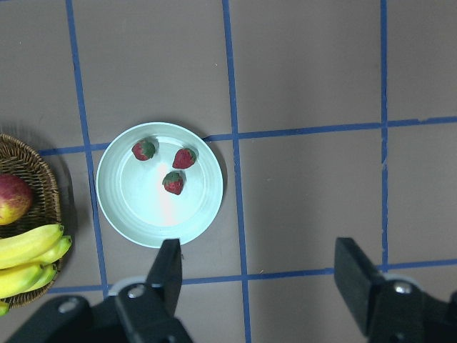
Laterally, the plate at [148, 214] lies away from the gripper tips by 0.161 metres to the left.
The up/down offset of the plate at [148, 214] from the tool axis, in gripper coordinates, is 0.113 metres down.
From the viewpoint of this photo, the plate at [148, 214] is 0.548 metres away.
